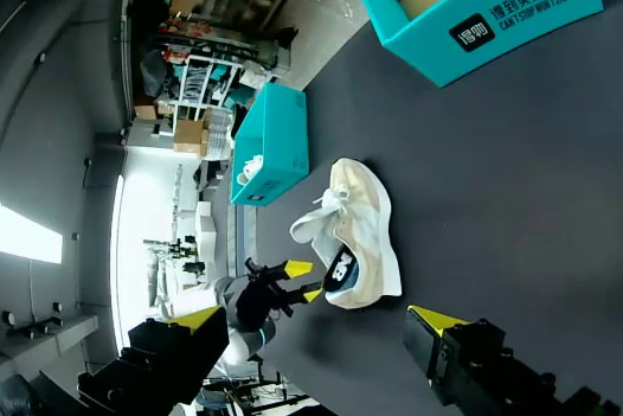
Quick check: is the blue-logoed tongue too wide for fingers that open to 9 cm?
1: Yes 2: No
2
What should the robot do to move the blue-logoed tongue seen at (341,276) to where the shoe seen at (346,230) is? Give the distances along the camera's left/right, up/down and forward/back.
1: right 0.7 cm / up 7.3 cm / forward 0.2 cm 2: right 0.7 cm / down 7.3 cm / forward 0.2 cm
1
